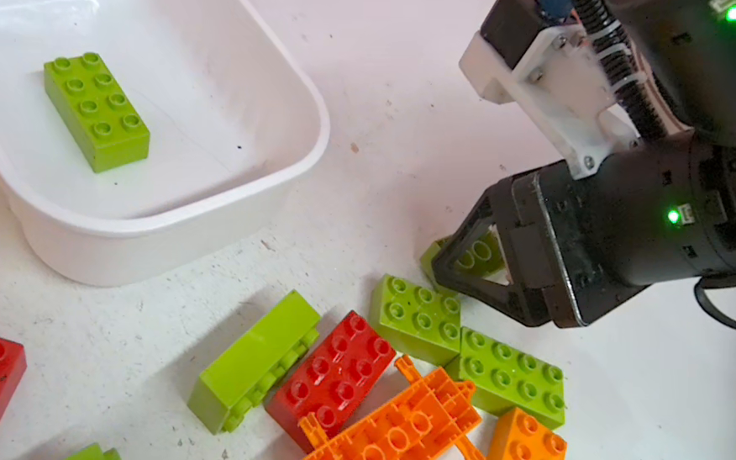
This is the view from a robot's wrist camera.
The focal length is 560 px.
Along the camera's viewing axis, the surface at <694, 121> is 8.1 inches out.
From the lens, the surface at <675, 430> is about 14.6 inches away.
The estimated depth of the surface at <357, 328> from the camera is 11.4 inches.
Ranking the surface at <670, 7> and the surface at <474, 278> by depth, the farther comes out as the surface at <474, 278>.
The range offset of the surface at <442, 260> beyond the surface at <618, 239> is 3.4 inches.
